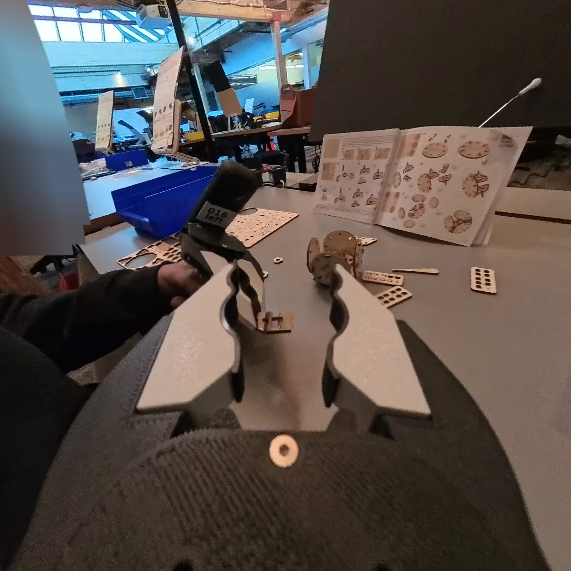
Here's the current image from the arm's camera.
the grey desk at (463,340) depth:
0.247 m
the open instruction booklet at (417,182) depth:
0.413 m
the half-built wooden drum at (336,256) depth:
0.303 m
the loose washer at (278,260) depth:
0.430 m
